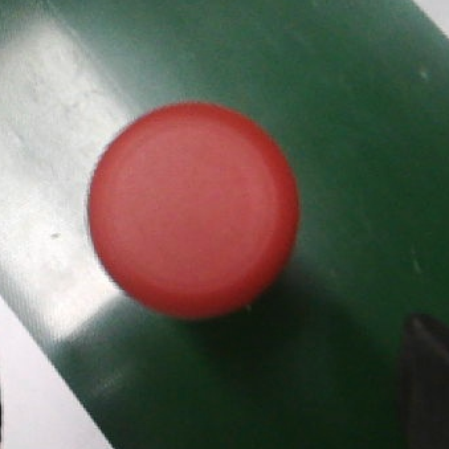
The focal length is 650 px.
Question: how wide would u say the red button is
A) 3.3 centimeters
B) 4.9 centimeters
C) 2.3 centimeters
Answer: A

